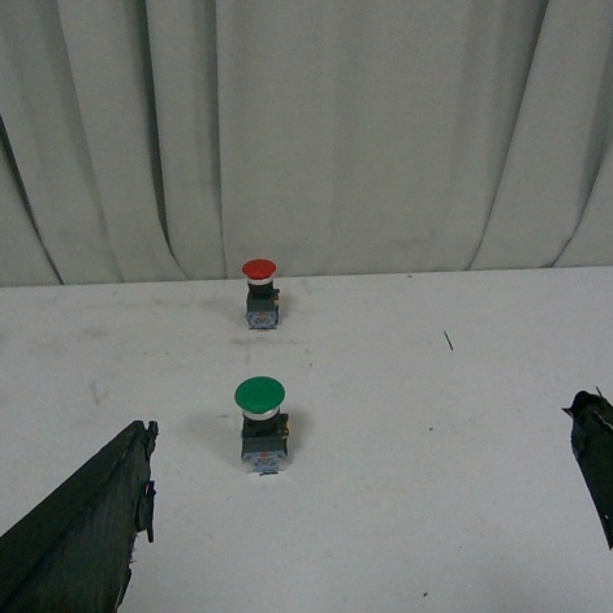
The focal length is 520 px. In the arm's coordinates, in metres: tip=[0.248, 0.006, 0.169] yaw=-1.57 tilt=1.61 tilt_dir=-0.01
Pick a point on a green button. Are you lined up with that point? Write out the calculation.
Green button: at (260, 395)
Spot straight below the gripper: below the image
Error right in the image ≈ -0.043 m
Error up in the image ≈ 0.242 m
Image right, in the arm's axes = (cos(yaw), sin(yaw)) = (cos(-1.57), sin(-1.57)) = (0.001, -1.000)
Image up, in the arm's axes = (-sin(yaw), cos(yaw)) = (1.000, 0.001)
Move = error right × image right + error up × image up = -0.043 × (0.001, -1.000) + 0.242 × (1.000, 0.001) = (0.242, 0.043) m
New position = tip + move = (0.248, 0.006) + (0.242, 0.043) = (0.490, 0.049) m
Length of the move = √(0.242² + 0.043²) = 0.246 m
Lined up (within 0.02 m)? 0.246 ≥ 0.02, so no
